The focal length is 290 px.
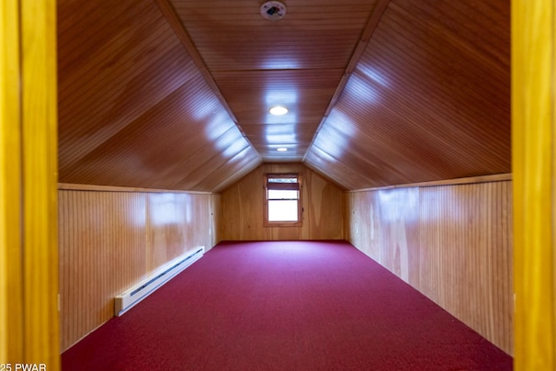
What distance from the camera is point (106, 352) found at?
6.96ft

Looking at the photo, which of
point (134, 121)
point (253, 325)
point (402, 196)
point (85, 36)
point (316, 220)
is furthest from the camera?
point (316, 220)

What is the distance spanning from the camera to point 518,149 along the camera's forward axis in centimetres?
63

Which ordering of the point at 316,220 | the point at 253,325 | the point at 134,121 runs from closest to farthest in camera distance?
the point at 134,121
the point at 253,325
the point at 316,220

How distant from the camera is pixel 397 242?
13.6 feet

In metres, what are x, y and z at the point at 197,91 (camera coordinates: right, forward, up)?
(-0.64, 2.32, 0.75)

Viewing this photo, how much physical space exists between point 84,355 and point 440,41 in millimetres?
2978

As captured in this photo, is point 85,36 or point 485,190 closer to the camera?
point 85,36

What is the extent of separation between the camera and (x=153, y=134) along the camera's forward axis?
2.48m

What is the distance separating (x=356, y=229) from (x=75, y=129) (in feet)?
19.0

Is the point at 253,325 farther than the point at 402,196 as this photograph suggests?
No

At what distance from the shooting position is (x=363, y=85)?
2.24 m

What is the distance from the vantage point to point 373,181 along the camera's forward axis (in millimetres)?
4738

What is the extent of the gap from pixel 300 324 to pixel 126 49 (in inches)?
95.7

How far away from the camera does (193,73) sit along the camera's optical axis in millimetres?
2064

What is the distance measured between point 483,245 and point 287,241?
206 inches

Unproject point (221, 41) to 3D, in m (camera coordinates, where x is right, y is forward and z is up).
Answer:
(-0.34, 1.75, 0.86)

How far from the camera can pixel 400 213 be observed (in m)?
4.03

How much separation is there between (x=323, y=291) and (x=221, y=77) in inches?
104

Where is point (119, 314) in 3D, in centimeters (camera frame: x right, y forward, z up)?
(-154, 281, -126)

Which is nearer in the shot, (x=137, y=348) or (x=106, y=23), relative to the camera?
(x=106, y=23)

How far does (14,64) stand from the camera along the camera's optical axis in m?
0.54

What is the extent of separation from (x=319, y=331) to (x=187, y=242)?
10.9 feet
